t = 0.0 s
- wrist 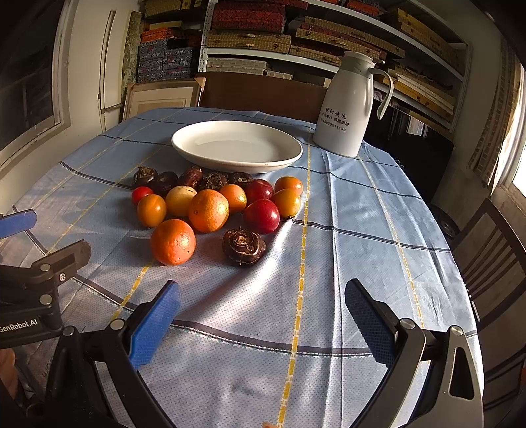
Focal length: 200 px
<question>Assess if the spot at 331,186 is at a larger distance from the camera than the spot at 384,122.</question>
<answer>no</answer>
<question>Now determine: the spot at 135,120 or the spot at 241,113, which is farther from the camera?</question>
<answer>the spot at 241,113</answer>
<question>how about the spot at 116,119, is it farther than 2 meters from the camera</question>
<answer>no</answer>
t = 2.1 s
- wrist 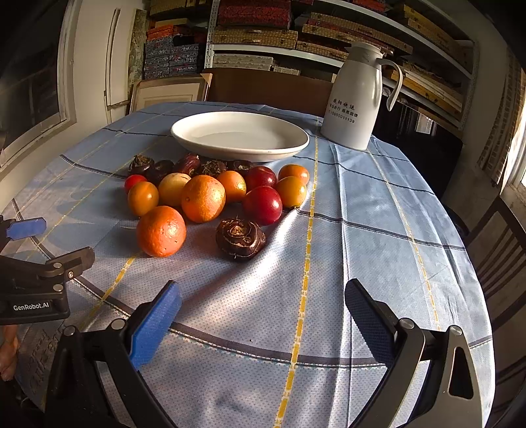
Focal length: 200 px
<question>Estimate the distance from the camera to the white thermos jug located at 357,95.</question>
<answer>0.375 meters</answer>
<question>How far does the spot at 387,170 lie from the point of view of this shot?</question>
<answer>0.391 meters</answer>
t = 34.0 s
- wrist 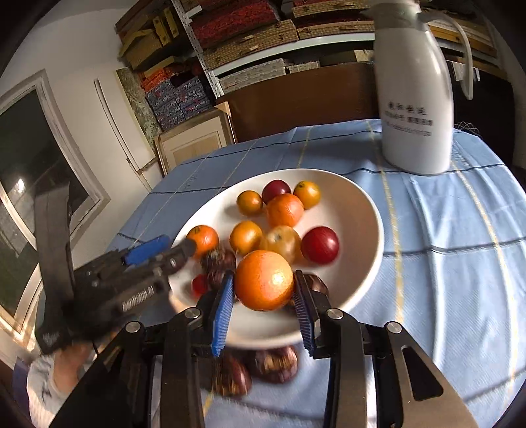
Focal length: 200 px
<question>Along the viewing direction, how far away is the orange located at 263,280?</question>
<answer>0.103 meters</answer>
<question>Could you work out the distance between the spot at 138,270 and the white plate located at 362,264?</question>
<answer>0.186 meters</answer>
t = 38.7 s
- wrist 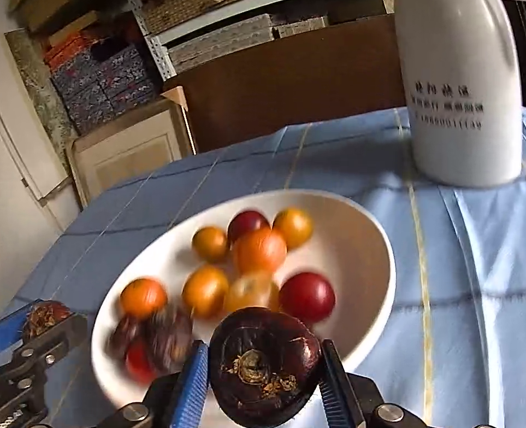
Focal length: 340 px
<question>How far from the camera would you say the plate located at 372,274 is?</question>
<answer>0.232 meters</answer>
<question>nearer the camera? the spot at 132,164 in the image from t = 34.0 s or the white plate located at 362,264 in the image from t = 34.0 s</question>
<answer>the white plate located at 362,264 in the image from t = 34.0 s</answer>
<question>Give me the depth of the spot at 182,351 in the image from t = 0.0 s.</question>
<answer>0.119 meters</answer>
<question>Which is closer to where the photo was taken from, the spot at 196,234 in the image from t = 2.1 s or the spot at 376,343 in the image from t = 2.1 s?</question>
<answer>the spot at 376,343 in the image from t = 2.1 s</answer>
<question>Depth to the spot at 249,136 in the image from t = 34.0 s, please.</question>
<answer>1.116 meters</answer>
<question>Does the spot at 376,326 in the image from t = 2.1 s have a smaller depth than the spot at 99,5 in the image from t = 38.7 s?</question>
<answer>yes</answer>
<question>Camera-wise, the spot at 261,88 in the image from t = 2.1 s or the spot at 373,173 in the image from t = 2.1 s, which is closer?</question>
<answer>the spot at 373,173 in the image from t = 2.1 s</answer>
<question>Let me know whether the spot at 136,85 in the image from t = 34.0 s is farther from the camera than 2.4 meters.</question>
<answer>no</answer>
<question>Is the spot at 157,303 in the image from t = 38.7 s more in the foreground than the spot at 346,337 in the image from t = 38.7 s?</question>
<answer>no</answer>
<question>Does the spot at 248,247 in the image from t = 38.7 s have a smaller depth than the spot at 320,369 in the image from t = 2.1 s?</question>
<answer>no</answer>
